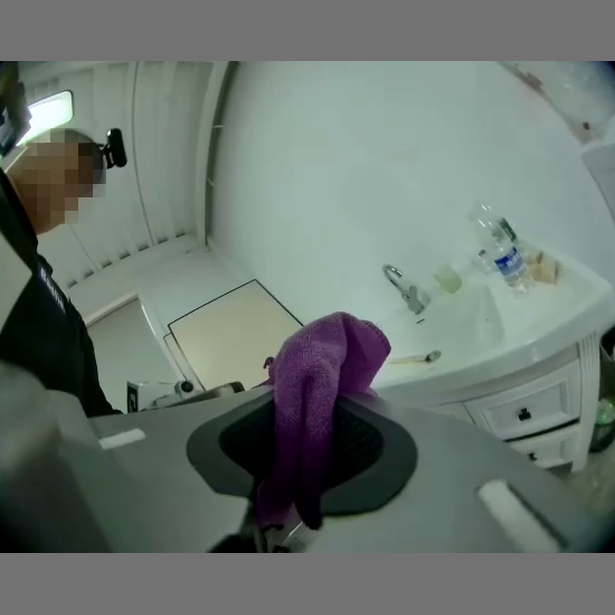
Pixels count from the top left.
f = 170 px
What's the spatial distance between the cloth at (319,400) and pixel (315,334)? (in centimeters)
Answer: 3.6
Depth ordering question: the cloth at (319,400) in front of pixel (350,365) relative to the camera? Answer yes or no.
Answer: Yes.
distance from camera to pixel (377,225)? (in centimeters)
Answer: 68.8
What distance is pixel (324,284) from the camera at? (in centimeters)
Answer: 107.5
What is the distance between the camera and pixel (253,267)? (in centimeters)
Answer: 156.8
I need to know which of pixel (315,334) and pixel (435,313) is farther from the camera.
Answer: pixel (435,313)
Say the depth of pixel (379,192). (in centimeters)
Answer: 60.7
